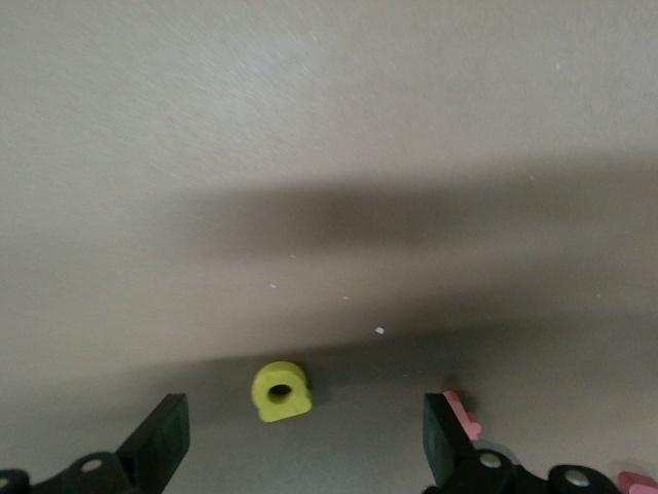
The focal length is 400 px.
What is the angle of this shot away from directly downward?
About 13°
